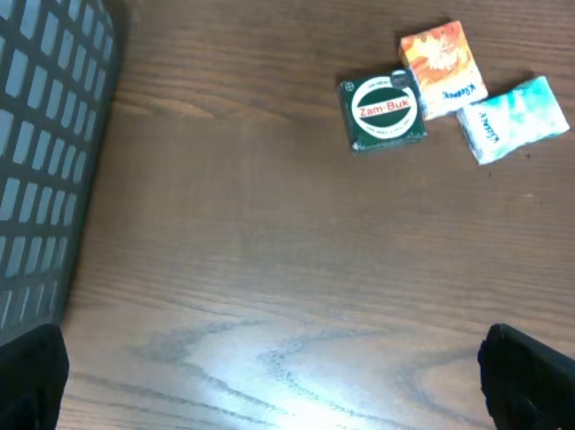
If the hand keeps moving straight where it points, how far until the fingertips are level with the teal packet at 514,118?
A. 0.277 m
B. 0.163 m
A. 0.277 m
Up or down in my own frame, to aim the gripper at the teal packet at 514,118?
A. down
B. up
A. down
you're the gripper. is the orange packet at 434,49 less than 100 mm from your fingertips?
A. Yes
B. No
B. No
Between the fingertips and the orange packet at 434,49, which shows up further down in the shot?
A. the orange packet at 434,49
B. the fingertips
B. the fingertips
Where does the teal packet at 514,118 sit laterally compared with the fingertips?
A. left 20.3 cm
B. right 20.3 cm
B. right 20.3 cm
